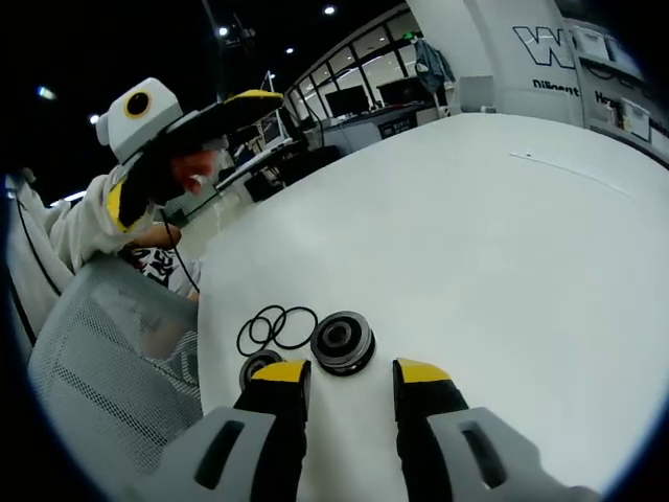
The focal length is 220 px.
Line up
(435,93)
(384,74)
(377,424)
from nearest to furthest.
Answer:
(377,424) → (435,93) → (384,74)

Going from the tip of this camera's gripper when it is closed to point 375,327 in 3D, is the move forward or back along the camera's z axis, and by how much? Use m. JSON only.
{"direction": "forward", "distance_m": 0.029}

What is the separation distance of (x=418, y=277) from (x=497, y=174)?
0.238 meters

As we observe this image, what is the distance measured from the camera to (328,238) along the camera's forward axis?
0.906ft

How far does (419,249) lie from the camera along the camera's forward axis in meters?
0.202

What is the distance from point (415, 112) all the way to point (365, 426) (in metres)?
2.412

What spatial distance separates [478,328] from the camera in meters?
0.121

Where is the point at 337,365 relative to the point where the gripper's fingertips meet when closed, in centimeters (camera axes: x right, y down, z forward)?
(-0.8, 0.5, 0.0)

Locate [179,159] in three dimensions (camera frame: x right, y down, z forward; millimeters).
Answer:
(-162, -96, 157)

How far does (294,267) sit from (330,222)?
9.2cm

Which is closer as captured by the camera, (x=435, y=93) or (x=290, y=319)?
(x=290, y=319)

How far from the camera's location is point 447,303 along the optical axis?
147 mm

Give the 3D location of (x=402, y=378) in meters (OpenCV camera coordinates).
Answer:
(0.024, 0.049, 0.079)

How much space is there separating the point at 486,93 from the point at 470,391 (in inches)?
95.29

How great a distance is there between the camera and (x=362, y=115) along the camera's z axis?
2149 mm

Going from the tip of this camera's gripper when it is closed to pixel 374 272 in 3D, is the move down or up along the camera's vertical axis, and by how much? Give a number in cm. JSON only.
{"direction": "up", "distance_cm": 4.8}

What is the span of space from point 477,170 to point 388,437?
359 millimetres

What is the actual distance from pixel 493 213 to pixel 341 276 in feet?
0.588

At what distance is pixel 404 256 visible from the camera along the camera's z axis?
0.202 m

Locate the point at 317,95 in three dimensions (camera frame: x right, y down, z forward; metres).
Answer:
(-0.629, -3.809, 4.187)

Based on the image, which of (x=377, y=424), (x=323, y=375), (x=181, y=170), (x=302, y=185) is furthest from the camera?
(x=302, y=185)

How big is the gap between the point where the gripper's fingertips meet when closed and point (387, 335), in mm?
35

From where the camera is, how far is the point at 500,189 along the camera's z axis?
228 mm

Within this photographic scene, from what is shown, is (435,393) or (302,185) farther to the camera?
(302,185)

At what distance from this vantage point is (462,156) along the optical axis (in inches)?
13.80

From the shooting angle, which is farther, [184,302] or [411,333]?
[184,302]

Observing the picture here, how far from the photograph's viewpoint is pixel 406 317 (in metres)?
0.152
